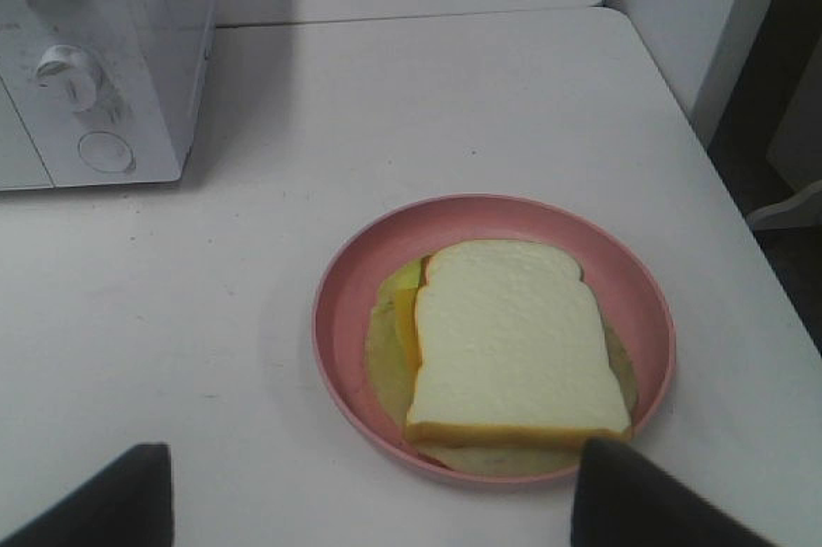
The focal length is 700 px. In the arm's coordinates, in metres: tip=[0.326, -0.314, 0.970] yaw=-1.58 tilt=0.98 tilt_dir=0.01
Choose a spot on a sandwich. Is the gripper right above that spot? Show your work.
Sandwich: pixel (514, 344)
Spot straight below the gripper: below the image
Offset right in the image: about 0.076 m
Offset up in the image: about 0.154 m
Image right, in the arm's axes = (cos(yaw), sin(yaw)) = (cos(-1.58), sin(-1.58)) = (-0.009, -1.000)
Image up, in the arm's axes = (-sin(yaw), cos(yaw)) = (1.000, -0.009)
Move = offset right * image right + offset up * image up = 0.076 * (-0.009, -1.000) + 0.154 * (1.000, -0.009) = (0.153, -0.077) m
New position = tip + move = (0.326, -0.314) + (0.153, -0.077) = (0.479, -0.391) m
Distance to move = sqrt(0.153^2 + (-0.077)^2) = 0.171 m
Lined up (within 0.02 m)? 0.171 >= 0.02, so no
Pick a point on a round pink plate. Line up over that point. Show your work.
Round pink plate: pixel (347, 288)
Spot straight below the gripper: below the image
Offset right in the image: about -0.016 m
Offset up in the image: about 0.225 m
Image right, in the arm's axes = (cos(yaw), sin(yaw)) = (cos(-1.58), sin(-1.58)) = (-0.009, -1.000)
Image up, in the arm's axes = (-sin(yaw), cos(yaw)) = (1.000, -0.009)
Move = offset right * image right + offset up * image up = -0.016 * (-0.009, -1.000) + 0.225 * (1.000, -0.009) = (0.225, 0.014) m
New position = tip + move = (0.326, -0.314) + (0.225, 0.014) = (0.551, -0.300) m
Distance to move = sqrt(0.225^2 + 0.014^2) = 0.225 m
Lined up before moving (within 0.02 m)? 0.225 >= 0.02, so no
